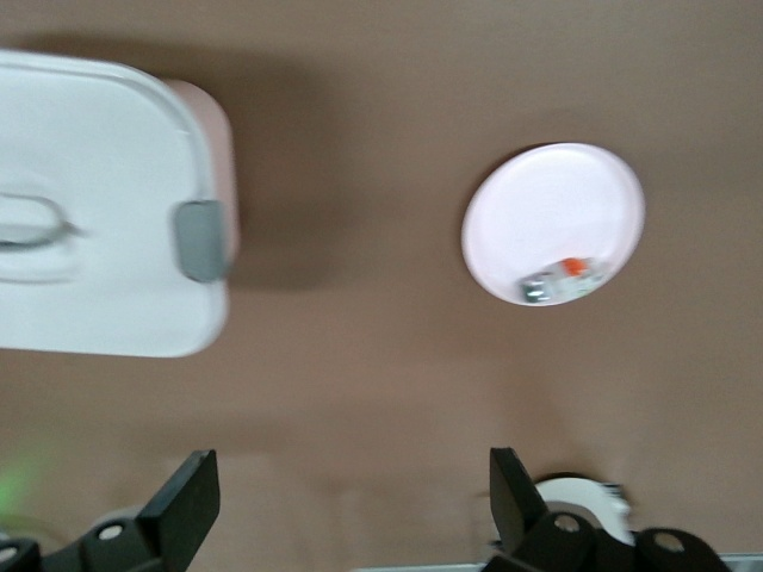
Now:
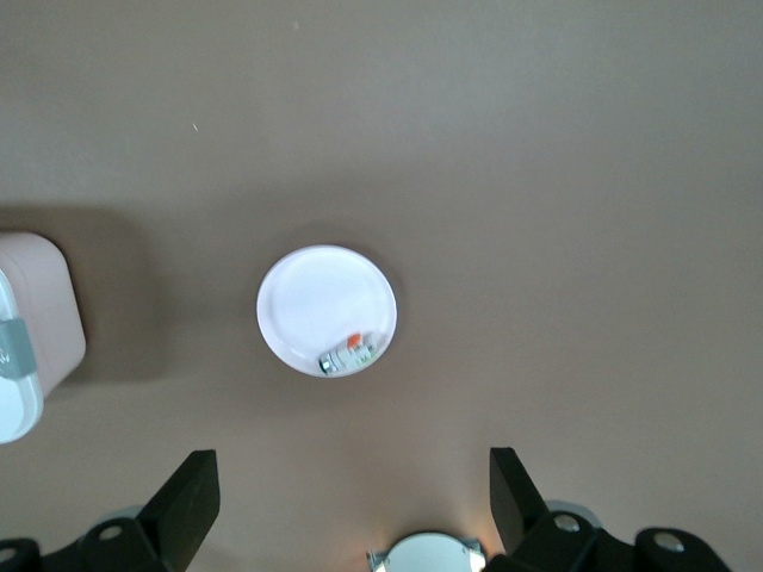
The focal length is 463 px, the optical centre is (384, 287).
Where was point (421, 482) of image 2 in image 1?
[583, 425]
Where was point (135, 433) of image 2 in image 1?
[275, 345]
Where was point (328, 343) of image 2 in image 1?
[533, 266]
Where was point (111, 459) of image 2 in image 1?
[241, 371]
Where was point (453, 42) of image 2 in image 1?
out of view
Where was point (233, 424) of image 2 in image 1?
[392, 347]
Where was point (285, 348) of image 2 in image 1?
[482, 266]
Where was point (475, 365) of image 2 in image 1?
[692, 308]
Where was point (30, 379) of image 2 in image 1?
[221, 282]
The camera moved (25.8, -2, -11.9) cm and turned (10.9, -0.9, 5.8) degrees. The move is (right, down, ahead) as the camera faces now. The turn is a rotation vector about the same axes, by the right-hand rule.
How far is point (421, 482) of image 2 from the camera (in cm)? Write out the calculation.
Match in image 1: (583, 425)
Lens distortion: small
With the camera's turn undone = (583, 425) rotated by (-10.9, 0.9, -5.8) degrees = (626, 505)
Shift in x = 626 - 421 = 205 px
Pixels from centre = 626 - 384 = 242 px
Depth = (focal length × move right - pixels from centre × move ahead) / shift = (463 × 25.8 - 242 × (-11.9)) / 205 = (11945.4 - (-2879.8)) / 205 = 14825.2 / 205 = 72.3 cm
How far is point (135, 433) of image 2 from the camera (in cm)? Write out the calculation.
Match in image 1: (275, 345)
Lens distortion: small
With the camera's turn undone = (275, 345) rotated by (-10.9, 0.9, -5.8) degrees = (289, 448)
Shift in x = 289 - 135 = 154 px
Pixels from centre = 289 - 384 = -95 px
Depth = (focal length × move right - pixels from centre × move ahead) / shift = (463 × 25.8 - (-95) × (-11.9)) / 154 = (11945.4 - 1130.5) / 154 = 10814.9 / 154 = 70.2 cm
